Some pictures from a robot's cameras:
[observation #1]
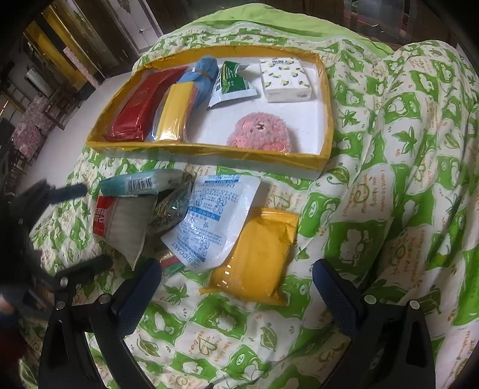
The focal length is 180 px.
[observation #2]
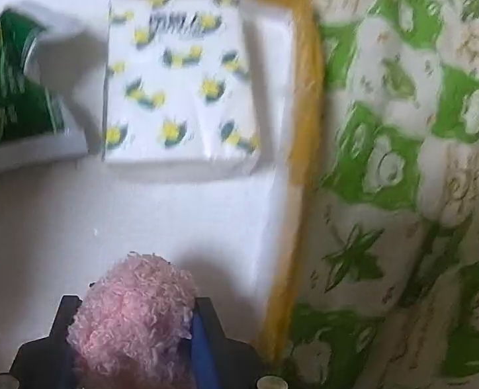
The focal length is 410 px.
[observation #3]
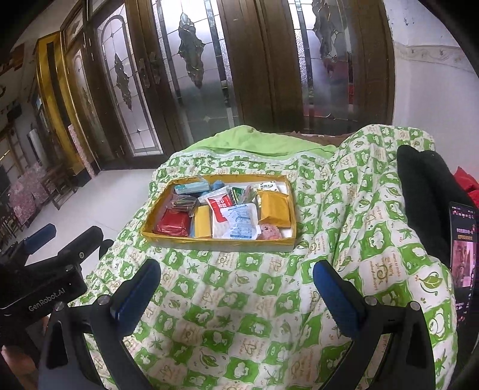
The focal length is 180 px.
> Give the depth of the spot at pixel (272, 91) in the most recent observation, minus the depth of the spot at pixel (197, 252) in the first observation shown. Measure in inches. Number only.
31.1
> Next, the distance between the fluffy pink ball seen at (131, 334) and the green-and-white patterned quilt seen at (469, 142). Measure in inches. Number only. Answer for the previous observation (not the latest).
6.6
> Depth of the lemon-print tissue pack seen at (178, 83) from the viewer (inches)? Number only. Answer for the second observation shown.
5.5
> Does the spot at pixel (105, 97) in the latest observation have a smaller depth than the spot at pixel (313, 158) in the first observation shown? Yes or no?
No
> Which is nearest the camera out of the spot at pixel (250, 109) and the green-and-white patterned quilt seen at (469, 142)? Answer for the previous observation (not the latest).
spot at pixel (250, 109)
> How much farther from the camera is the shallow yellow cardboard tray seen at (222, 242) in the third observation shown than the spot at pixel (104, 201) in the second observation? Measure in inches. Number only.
6.0
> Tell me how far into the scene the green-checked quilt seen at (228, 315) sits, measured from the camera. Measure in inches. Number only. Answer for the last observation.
9.4
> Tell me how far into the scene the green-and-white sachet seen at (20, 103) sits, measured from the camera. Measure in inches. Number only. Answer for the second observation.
5.2
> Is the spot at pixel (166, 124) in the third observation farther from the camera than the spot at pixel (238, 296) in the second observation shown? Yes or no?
Yes
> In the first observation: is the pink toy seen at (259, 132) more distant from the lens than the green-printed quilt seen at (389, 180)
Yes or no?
Yes
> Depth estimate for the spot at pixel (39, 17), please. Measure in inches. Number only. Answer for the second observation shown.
5.5
